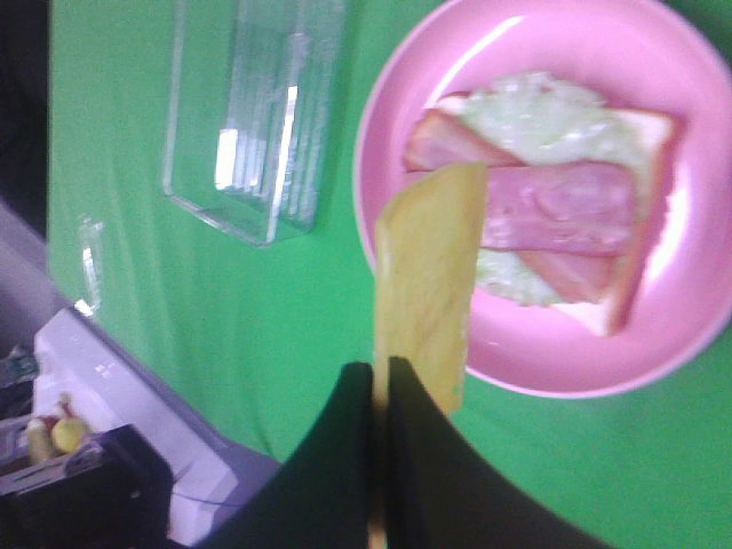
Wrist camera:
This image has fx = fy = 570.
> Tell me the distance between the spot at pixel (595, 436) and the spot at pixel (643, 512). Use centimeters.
4.1 cm.
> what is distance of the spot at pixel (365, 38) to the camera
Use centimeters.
37.2 cm.
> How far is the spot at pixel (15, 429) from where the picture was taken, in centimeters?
139.5 cm.
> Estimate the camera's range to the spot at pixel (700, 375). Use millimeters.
271 mm.
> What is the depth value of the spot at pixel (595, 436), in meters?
0.305 m.
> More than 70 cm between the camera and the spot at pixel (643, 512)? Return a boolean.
False
